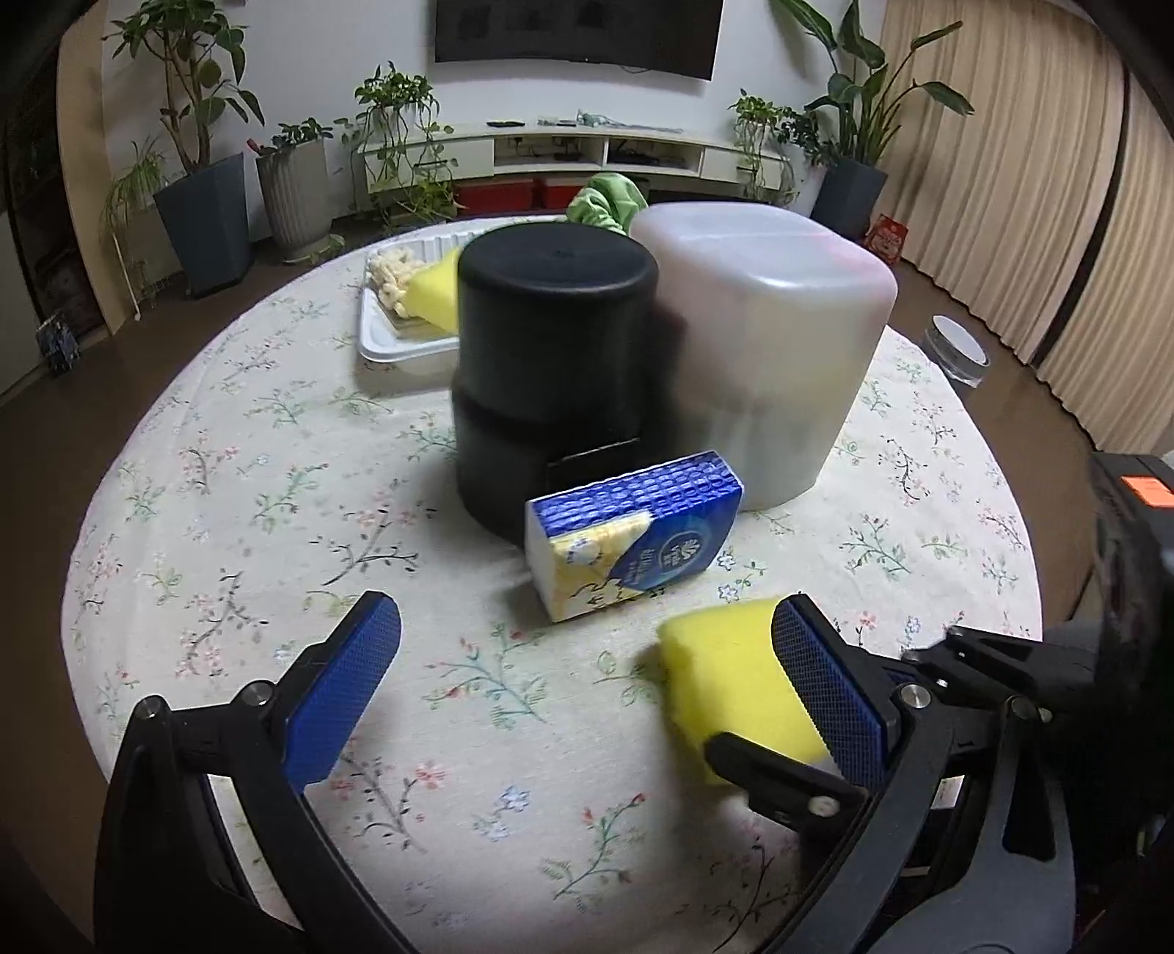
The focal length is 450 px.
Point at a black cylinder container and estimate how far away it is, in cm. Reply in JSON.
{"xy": [552, 299], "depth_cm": 12.0}
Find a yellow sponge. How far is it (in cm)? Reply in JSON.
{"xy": [727, 680], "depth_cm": 12.9}
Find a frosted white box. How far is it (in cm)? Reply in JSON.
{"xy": [776, 310], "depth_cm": 12.9}
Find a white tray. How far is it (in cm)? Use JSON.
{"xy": [381, 346], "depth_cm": 22.9}
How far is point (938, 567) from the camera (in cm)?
19.5
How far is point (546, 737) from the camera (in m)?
0.14
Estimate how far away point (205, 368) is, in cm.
25.9
